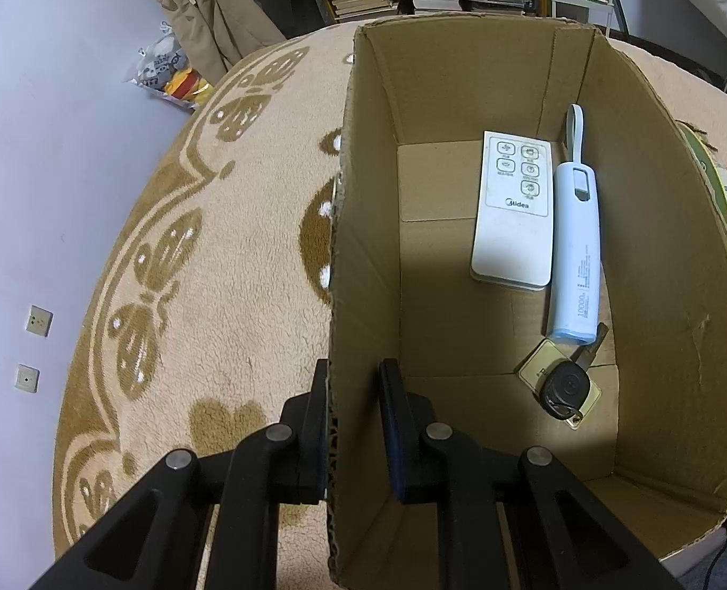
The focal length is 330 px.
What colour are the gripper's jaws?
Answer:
The gripper's jaws are black.
In terms of depth, which comes first from the camera: the white Midea remote at column 511, row 210 or the open cardboard box at column 360, row 268?
Answer:
the open cardboard box
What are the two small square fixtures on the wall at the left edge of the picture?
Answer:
Wall sockets or switch plates
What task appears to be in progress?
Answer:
The gripper appears to be handling the cardboard box by its side wall, perhaps to move it or hold it steady.
